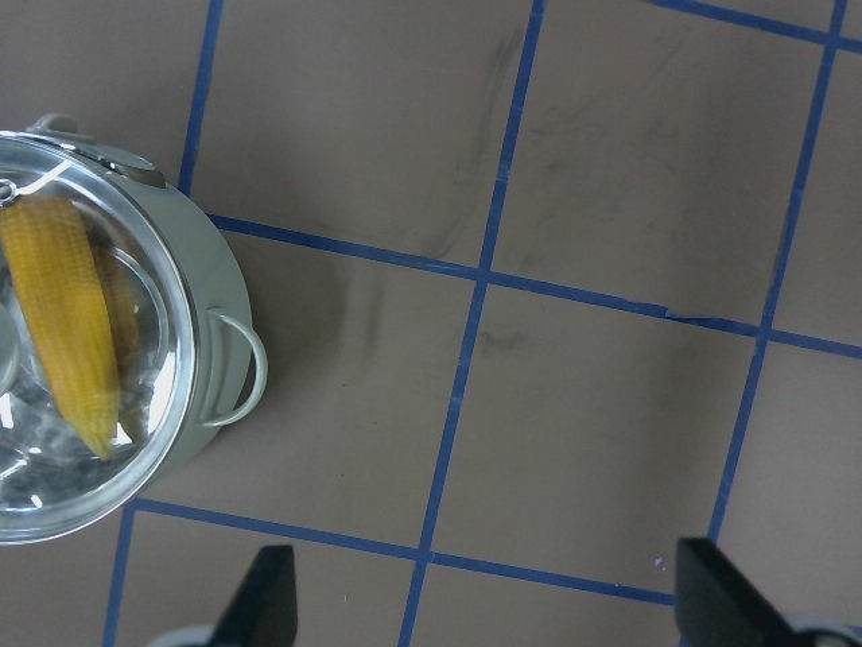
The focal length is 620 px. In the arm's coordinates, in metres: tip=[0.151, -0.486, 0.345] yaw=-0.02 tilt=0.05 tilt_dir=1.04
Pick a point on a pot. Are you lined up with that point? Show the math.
Pot: pixel (129, 343)
Where the gripper would land: (439, 375)
Offset right in the image: about -0.218 m
Offset up in the image: about 0.037 m
Image right, in the arm's axes = (cos(yaw), sin(yaw)) = (cos(-0.02), sin(-0.02)) = (1.000, -0.020)
Image up, in the arm's axes = (-sin(yaw), cos(yaw)) = (0.020, 1.000)
Move = offset right * image right + offset up * image up = -0.218 * (1.000, -0.020) + 0.037 * (0.020, 1.000) = (-0.217, 0.041) m
New position = tip + move = (0.151, -0.486) + (-0.217, 0.041) = (-0.066, -0.445) m
Distance to move = sqrt((-0.217)^2 + 0.041^2) = 0.221 m
Lined up (within 0.02 m)? 0.221 >= 0.02, so no
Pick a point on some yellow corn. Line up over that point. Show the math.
Yellow corn: pixel (43, 235)
Where the gripper would land: (439, 375)
Offset right in the image: about -0.253 m
Offset up in the image: about 0.109 m
Image right, in the arm's axes = (cos(yaw), sin(yaw)) = (cos(-0.02), sin(-0.02)) = (1.000, -0.020)
Image up, in the arm's axes = (-sin(yaw), cos(yaw)) = (0.020, 1.000)
Move = offset right * image right + offset up * image up = -0.253 * (1.000, -0.020) + 0.109 * (0.020, 1.000) = (-0.251, 0.114) m
New position = tip + move = (0.151, -0.486) + (-0.251, 0.114) = (-0.100, -0.372) m
Distance to move = sqrt((-0.251)^2 + 0.114^2) = 0.276 m
Lined up already (within 0.02 m)? 0.276 >= 0.02, so no
